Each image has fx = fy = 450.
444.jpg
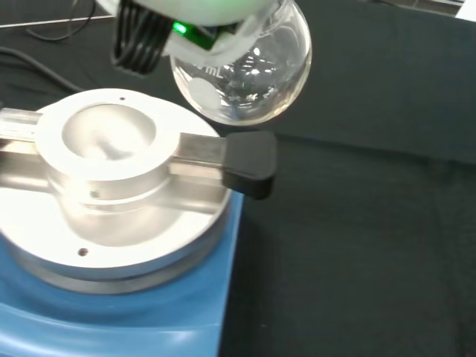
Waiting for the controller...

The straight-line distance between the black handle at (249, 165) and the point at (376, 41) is 425 mm.
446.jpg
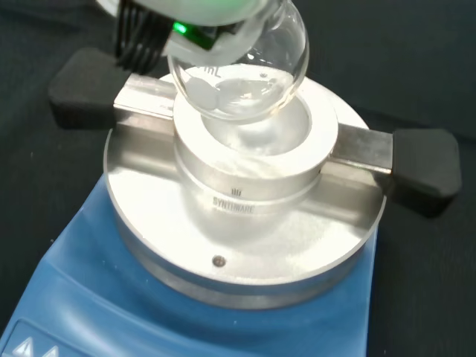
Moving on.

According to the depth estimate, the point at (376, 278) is 299 mm from the camera.
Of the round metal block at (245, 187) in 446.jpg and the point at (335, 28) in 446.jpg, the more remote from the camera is the point at (335, 28) in 446.jpg.
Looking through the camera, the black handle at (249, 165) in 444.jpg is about 257 mm away.
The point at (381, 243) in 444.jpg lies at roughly 376 mm from the camera.
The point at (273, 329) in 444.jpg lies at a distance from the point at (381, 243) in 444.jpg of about 123 mm.
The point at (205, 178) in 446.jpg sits 203 mm from the camera.
